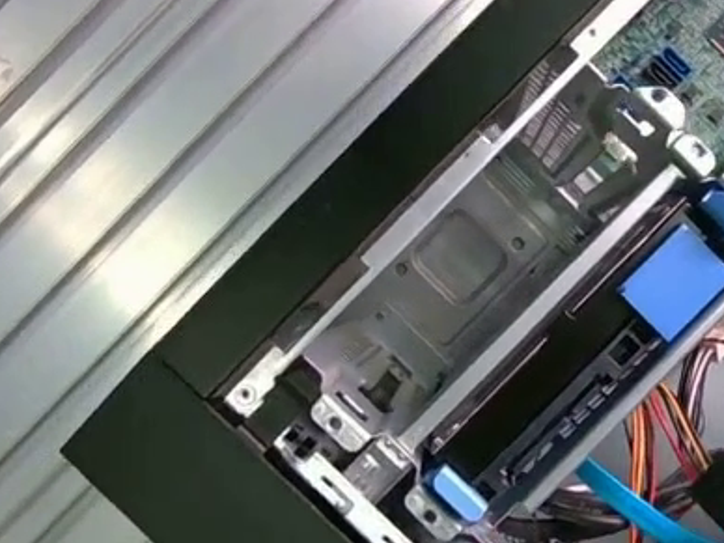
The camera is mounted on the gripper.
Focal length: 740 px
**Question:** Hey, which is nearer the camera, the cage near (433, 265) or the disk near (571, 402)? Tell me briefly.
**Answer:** the disk

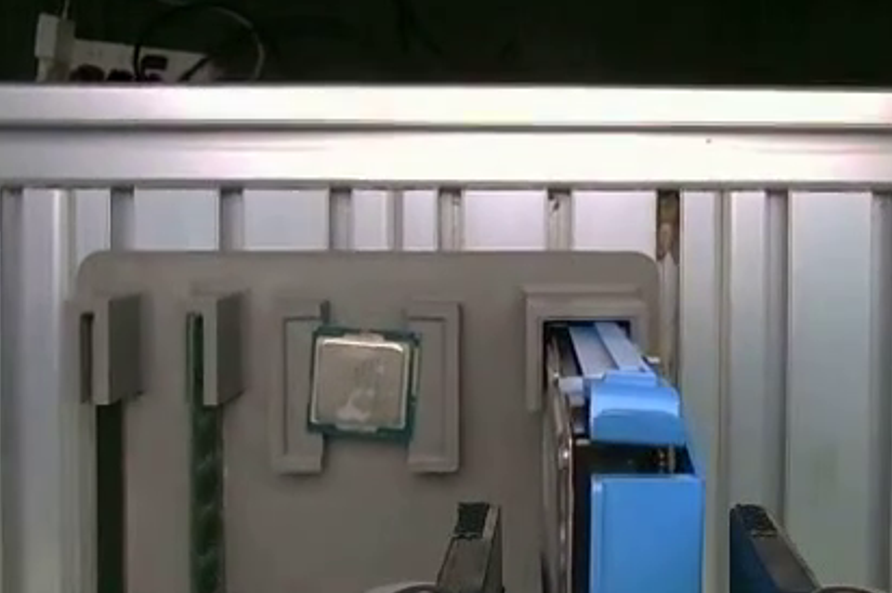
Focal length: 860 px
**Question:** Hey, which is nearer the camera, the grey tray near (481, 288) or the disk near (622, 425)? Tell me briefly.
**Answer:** the disk

